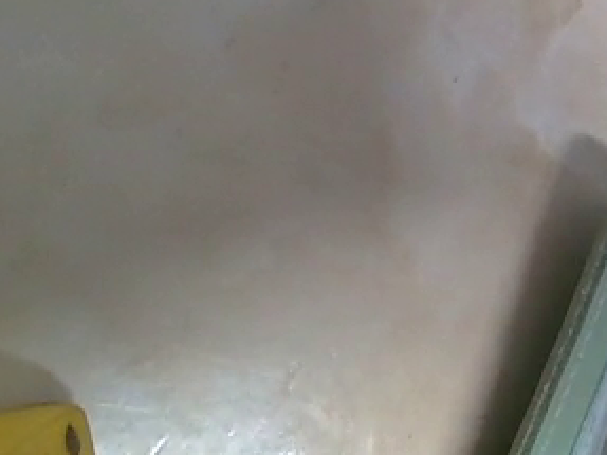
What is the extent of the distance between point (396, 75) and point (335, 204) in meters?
0.019

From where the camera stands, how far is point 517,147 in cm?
12.3

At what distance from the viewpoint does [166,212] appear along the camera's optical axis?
99mm

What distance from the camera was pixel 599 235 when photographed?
13.1 centimetres

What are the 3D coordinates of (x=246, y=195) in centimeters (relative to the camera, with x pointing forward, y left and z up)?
(10.3, 0.7, 0.4)

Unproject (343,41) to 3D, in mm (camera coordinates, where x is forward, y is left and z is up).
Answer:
(105, -5, 24)

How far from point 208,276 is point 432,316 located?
0.119ft

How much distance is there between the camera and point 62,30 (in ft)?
0.292

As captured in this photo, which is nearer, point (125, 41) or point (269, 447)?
point (125, 41)

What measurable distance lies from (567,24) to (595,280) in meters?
0.040

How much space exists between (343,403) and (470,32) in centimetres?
5.4

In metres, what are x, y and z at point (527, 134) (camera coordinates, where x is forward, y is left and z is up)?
(0.123, -0.034, 0.014)

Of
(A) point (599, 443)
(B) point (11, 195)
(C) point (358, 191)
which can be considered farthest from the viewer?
(A) point (599, 443)

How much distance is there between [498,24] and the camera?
116 millimetres

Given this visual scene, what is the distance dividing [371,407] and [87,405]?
4.0 centimetres

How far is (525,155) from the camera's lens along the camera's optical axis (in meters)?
0.124

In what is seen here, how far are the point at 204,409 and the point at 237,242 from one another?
0.021 meters

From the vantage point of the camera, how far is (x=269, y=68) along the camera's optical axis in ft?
0.331

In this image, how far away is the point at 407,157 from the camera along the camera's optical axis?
0.373 ft

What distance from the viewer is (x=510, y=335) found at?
0.430 ft

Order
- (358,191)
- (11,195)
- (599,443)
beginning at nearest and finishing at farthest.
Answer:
(11,195) < (358,191) < (599,443)

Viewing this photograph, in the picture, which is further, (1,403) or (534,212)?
(534,212)
